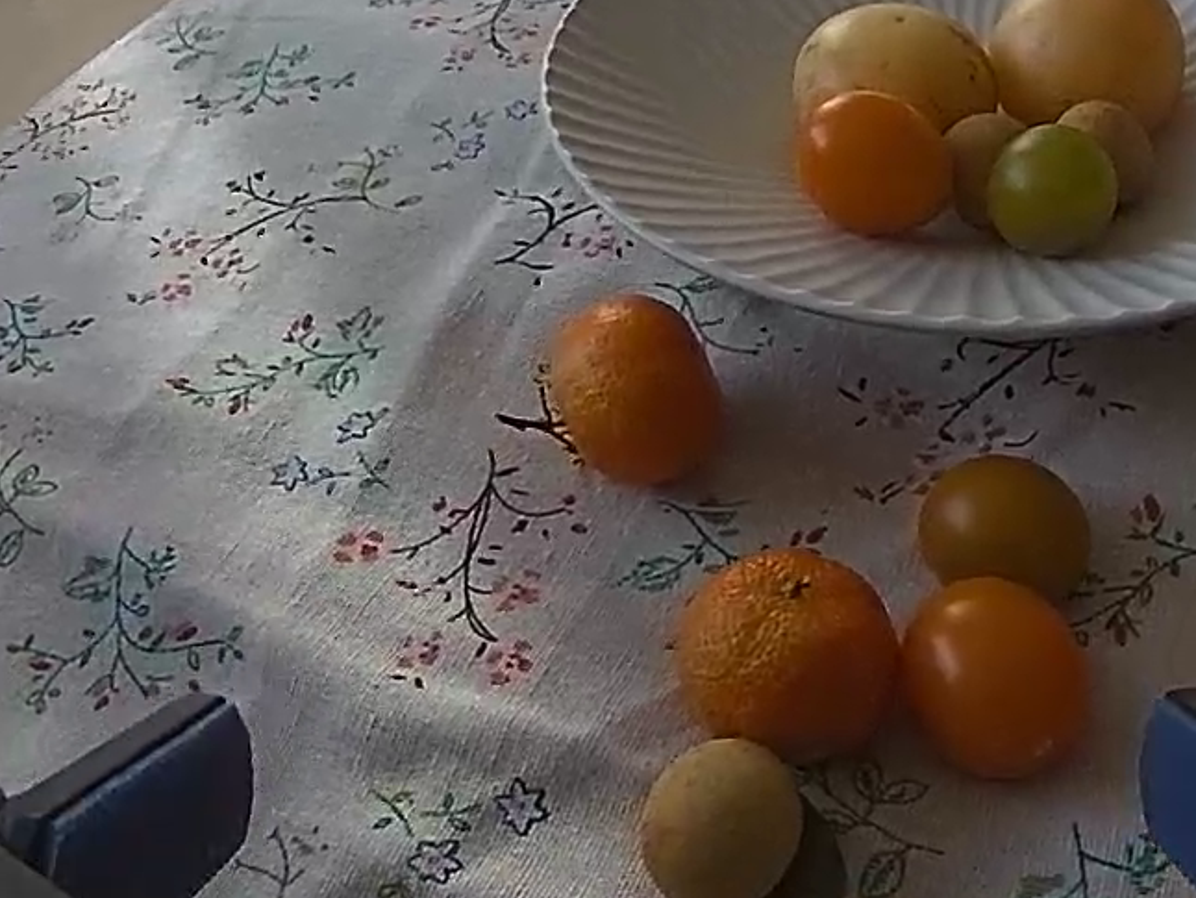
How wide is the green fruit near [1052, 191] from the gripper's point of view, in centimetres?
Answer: The green fruit near [1052, 191]: about 2.8 cm.
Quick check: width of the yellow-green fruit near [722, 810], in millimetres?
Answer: I'd put it at 28 mm.
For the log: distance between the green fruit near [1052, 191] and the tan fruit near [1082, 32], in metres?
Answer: About 0.058 m, straight-line.
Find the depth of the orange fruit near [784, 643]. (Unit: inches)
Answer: I'd say 8.5 in.
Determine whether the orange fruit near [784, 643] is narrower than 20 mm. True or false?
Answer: false
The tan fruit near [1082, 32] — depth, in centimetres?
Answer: I'd say 31.6 cm.
